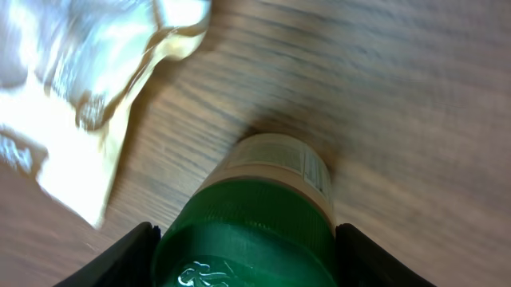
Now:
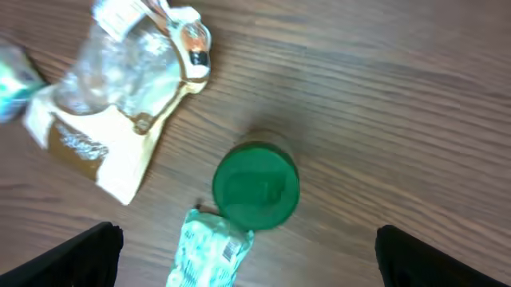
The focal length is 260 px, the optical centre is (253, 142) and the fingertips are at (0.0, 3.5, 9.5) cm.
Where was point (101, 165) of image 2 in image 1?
[39, 172]
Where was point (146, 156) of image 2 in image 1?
[108, 163]
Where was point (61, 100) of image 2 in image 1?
out of view
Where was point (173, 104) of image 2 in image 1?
[143, 78]
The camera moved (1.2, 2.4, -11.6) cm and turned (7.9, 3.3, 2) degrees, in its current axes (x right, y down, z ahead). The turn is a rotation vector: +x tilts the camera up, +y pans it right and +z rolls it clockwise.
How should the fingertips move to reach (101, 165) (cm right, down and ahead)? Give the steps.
Same point in image 1: (39, 172)
Lens distortion: small
Without the rotation = (39, 172) rotated by (-7.9, -3.3, -2) degrees = (8, 220)
Disparity in x = 8 − 101 = -93 px
Pixels from centre = 8 − 253 = -245 px
Depth = (focal length × move right − pixels from centre × move ahead) / disparity = (260 × 1.2 − (-245) × (-11.6)) / (-93) = (312 − 2842) / (-93) = -2530 / (-93) = 27.2 cm
Right of the camera = (x − centre x) × depth / focal length = (101 − 253) × 27.2 / 260 = -15.9 cm
Down from the camera = (y − centre y) × depth / focal length = (165 − 142) × 27.2 / 260 = 2.4 cm
Offset = (right, down, depth) − fingertips = (-15.9, 2.4, 27.2) − (0.0, 3.5, 9.5) = (-15.9, -1.1, 17.7) cm
If I closed now, would that point be between the fingertips? no
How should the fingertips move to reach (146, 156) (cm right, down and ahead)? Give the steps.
Same point in image 1: (108, 163)
Lens distortion: small
Without the rotation = (108, 163) rotated by (-7.9, -3.3, -2) degrees = (86, 207)
Disparity in x = 86 − 146 = -60 px
Pixels from centre = 86 − 253 = -167 px
Depth = (focal length × move right − pixels from centre × move ahead) / disparity = (260 × 1.2 − (-167) × (-11.6)) / (-60) = (312 − 1937.2) / (-60) = -1625.2 / (-60) = 27.1 cm
Right of the camera = (x − centre x) × depth / focal length = (146 − 253) × 27.1 / 260 = -11.2 cm
Down from the camera = (y − centre y) × depth / focal length = (156 − 142) × 27.1 / 260 = 1.5 cm
Offset = (right, down, depth) − fingertips = (-11.2, 1.5, 27.1) − (0.0, 3.5, 9.5) = (-11.2, -2.0, 17.6) cm
If I closed now, would that point be between the fingertips? no
